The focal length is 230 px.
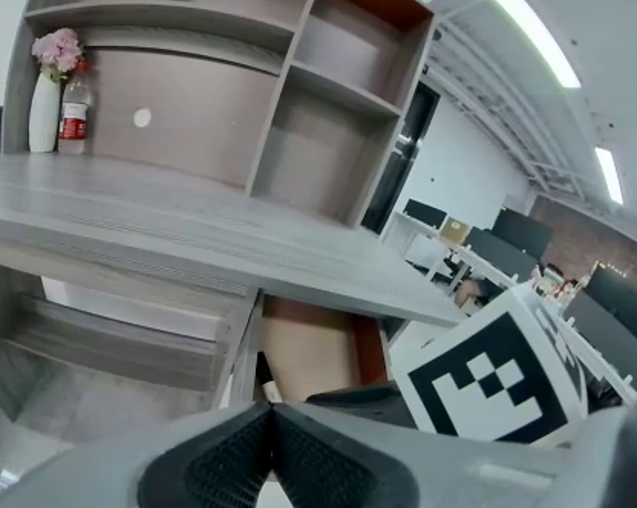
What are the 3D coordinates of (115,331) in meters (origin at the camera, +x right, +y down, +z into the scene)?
(-0.532, 0.191, 0.442)

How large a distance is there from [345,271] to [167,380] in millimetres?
503

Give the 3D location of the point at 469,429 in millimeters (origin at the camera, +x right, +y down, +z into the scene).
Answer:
(64, 66, 71)

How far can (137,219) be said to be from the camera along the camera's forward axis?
0.179m

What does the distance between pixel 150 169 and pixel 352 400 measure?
0.552 metres

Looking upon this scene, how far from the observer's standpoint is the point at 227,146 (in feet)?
1.681

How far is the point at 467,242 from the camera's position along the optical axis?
239.2 cm

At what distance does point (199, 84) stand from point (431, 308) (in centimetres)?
62.8

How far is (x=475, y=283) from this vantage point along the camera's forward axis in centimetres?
242.5

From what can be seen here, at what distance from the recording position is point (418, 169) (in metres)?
3.574

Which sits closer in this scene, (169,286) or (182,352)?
(169,286)

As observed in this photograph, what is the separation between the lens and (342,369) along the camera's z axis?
30.6cm

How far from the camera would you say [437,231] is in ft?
9.142

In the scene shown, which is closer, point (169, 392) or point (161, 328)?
point (161, 328)

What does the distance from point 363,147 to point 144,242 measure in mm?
565

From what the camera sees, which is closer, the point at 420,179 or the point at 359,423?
the point at 359,423

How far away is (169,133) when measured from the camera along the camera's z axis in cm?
46.1
